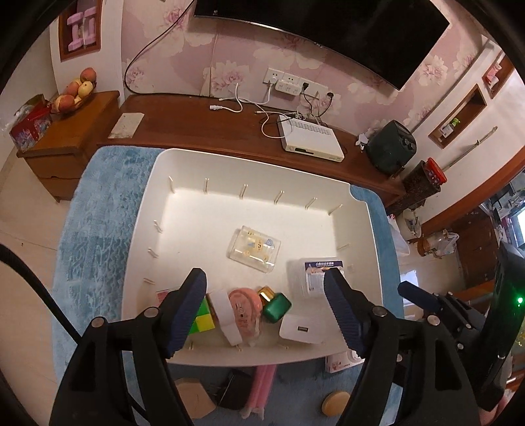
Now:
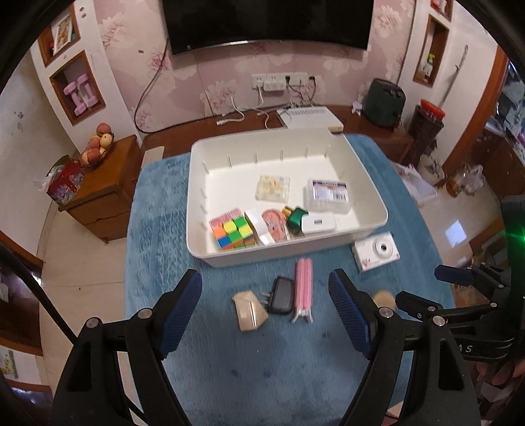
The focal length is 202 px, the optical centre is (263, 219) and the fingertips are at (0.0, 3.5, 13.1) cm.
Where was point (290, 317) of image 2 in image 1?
[240, 413]
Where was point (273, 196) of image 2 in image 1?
[251, 260]
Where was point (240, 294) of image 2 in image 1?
[185, 384]
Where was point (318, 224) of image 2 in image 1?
[301, 332]
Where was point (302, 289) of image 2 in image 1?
[258, 392]
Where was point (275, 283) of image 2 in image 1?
[228, 376]
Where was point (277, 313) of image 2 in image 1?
[225, 407]
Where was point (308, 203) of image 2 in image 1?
[294, 283]
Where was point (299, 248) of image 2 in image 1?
[268, 355]
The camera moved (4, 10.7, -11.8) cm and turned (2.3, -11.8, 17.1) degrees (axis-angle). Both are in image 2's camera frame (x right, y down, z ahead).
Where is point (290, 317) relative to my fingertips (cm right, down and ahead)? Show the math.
In image 1: (240, 413)
Lens distortion: too large to triangulate
Estimated depth: about 28.8 cm
Right of the camera: about 4.3 cm
Down from the camera: about 15.5 cm
Offset = (right, down, depth) - fingertips = (4.3, 15.5, 28.8) - (0.0, 3.5, 13.1) = (4.3, 12.0, 15.7) cm
Is that point where the fingertips would close? no
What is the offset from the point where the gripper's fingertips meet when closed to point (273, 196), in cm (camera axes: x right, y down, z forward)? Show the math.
In image 1: (251, 260)
Lens distortion: small
With the camera's turn undone = (251, 260) rotated by (-2.3, 11.8, -17.1) degrees = (307, 265)
Disparity in y = 265 - 196 = 69 px
Pixels from centre = 265 - 219 = 46 px
Depth = (focal length * move down - pixels from centre * move ahead) / disparity = (202 * 10.7 - 46 * (-11.8)) / 69 = (2161.4 - (-542.8)) / 69 = 2704.2 / 69 = 39.2 cm
Right of the camera = (x - centre x) * depth / focal length = (273 - 263) * 39.2 / 202 = 1.9 cm
Down from the camera = (y - centre y) * depth / focal length = (196 - 219) * 39.2 / 202 = -4.5 cm
Offset = (right, down, depth) - fingertips = (1.9, -4.5, 39.2) - (0.0, 3.5, 13.1) = (1.9, -8.0, 26.1) cm
Is that point where the fingertips would close? no
